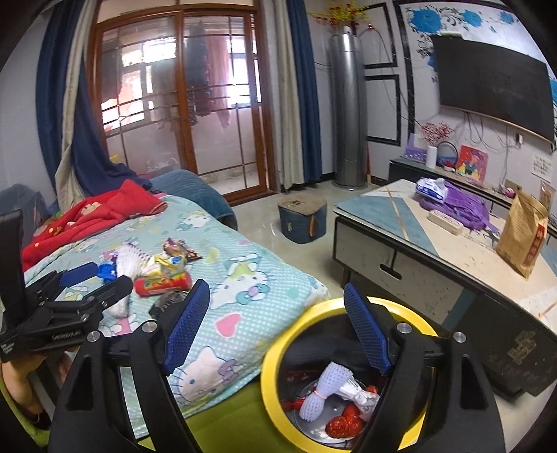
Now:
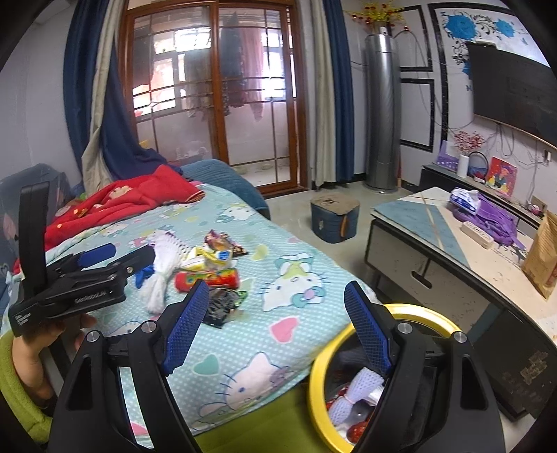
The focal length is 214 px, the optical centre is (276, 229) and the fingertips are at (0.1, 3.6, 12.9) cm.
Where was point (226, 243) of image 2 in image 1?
[181, 249]
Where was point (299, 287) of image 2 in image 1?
[244, 285]
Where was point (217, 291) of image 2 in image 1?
[170, 293]
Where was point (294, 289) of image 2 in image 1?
[239, 287]
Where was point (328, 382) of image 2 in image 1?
[281, 375]
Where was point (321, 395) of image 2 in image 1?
[274, 387]
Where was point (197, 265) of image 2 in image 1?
[155, 271]
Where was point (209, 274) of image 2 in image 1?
[163, 278]
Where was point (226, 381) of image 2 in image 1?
[178, 373]
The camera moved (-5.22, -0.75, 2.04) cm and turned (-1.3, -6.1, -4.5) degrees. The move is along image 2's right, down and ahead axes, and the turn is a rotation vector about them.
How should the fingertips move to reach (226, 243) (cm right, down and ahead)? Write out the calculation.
In image 1: (181, 249)
Lens distortion: too large to triangulate
Estimated depth ≈ 37.9 cm
Right of the camera ≈ -9.0 cm
Down from the camera ≈ 2.6 cm
Offset = (right, down, depth) - fingertips = (-9.0, 2.6, 37.9) - (0.1, 3.6, 12.9) = (-9.1, -1.0, 25.0) cm
Would the fingertips close on that exact spot? no
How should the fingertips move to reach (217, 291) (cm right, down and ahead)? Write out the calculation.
In image 1: (170, 293)
Lens distortion: too large to triangulate
Estimated depth ≈ 27.5 cm
Right of the camera ≈ -8.1 cm
Down from the camera ≈ 8.5 cm
Offset = (right, down, depth) - fingertips = (-8.1, 8.5, 27.5) - (0.1, 3.6, 12.9) = (-8.2, 4.9, 14.6) cm
Would the fingertips close on that exact spot? no
